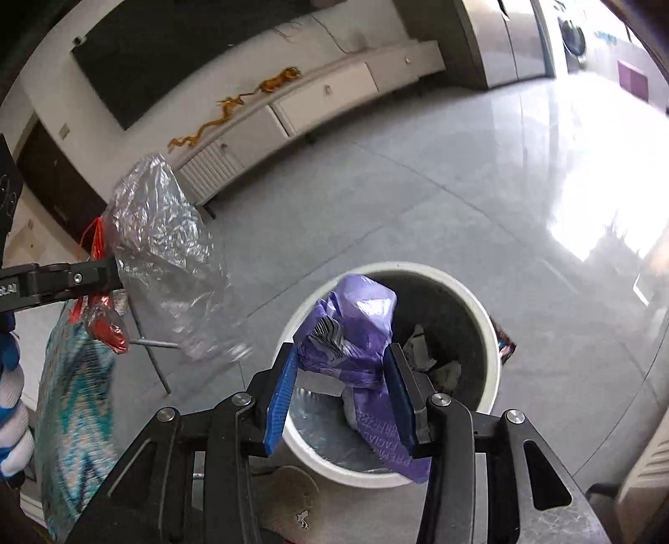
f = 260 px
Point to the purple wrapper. (356,331)
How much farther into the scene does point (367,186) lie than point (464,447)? The additional distance from the camera to point (367,186), beyond point (464,447), is 83.4 cm.
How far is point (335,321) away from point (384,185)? Between point (335,321) and point (384,185), the distance is 83.9 cm.
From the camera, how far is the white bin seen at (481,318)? The white bin seen at (481,318) sits 23.7 cm from the camera.
